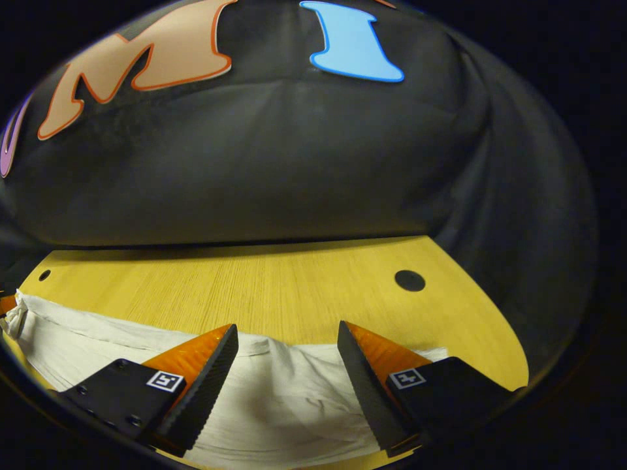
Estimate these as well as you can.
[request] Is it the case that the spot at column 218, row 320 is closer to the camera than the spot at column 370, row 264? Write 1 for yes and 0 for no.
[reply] 1
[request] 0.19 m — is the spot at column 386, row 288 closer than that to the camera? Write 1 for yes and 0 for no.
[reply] 0
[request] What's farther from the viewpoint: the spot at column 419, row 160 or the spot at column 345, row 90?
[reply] The spot at column 419, row 160 is farther.
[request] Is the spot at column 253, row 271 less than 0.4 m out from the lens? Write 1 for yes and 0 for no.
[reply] 1
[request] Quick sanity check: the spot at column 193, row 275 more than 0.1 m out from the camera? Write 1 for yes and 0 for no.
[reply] 1
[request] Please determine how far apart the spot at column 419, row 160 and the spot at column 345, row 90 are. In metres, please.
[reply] Looks like 0.18 m.
